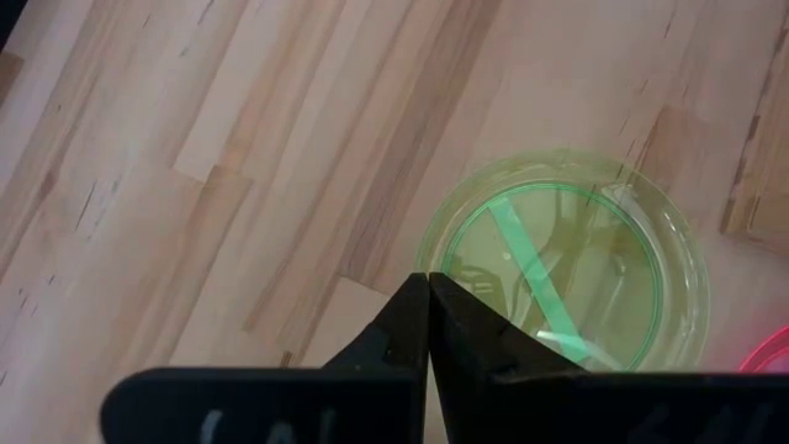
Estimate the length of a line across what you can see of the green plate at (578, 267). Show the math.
True size ≈ 16.0 cm
Opposite edges: (465, 180), (705, 331)
Size in the image = √((705 − 465)² + (331 − 180)²) = 284 px
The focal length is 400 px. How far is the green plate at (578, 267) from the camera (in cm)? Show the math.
Depth = focal length × true size / size in the image = 400 × 16.0 / 284 = 22.5 cm
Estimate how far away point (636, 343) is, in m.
0.223
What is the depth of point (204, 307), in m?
0.231
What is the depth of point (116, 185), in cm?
23.8
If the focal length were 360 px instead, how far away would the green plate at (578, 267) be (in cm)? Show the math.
Depth = focal length × true size / size in the image = 360 × 16.0 / 284 = 20.3 cm
